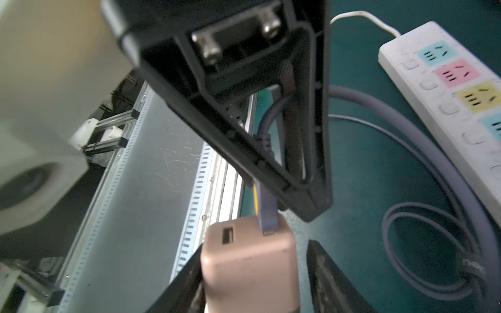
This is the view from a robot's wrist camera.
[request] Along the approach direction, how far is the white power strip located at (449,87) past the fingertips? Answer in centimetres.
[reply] 18.5 centimetres.
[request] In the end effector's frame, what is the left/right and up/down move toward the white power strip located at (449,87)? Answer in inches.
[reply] 10.1 inches to the right and 2.2 inches up.
